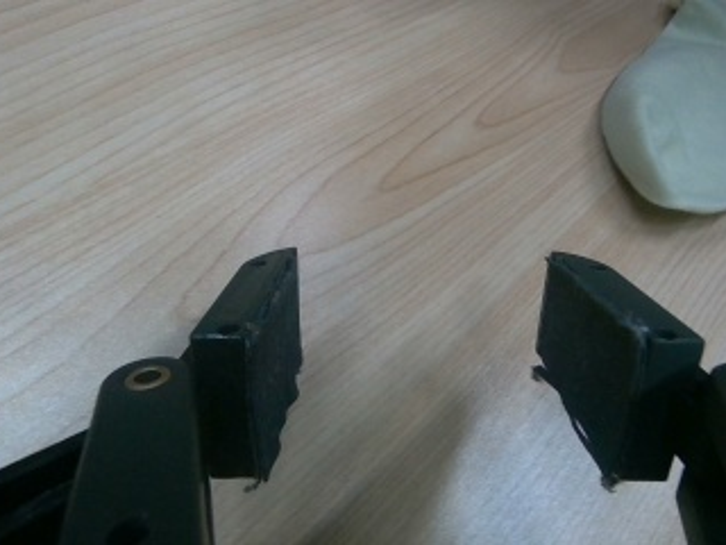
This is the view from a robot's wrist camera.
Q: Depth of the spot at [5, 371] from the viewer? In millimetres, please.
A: 102 mm
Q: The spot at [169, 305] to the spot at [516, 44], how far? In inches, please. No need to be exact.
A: 7 in
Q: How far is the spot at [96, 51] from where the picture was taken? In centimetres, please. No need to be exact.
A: 15 cm
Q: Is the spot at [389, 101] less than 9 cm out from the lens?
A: no
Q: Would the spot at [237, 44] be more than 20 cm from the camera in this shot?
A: no
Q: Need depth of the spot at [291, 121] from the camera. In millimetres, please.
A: 154 mm
